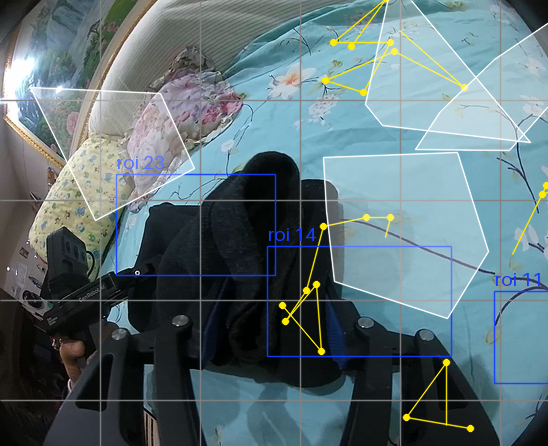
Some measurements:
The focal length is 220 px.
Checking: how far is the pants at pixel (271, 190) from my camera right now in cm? ~11.5 cm
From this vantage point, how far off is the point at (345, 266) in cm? ~12.3 cm
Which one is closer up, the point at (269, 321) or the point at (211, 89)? the point at (269, 321)
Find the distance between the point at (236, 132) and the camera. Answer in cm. ~36.3 cm
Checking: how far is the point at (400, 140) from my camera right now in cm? ~13.6 cm
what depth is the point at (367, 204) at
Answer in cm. ~13.4 cm
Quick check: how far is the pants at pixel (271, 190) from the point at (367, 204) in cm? ~6.6 cm
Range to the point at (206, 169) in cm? ~35.9 cm
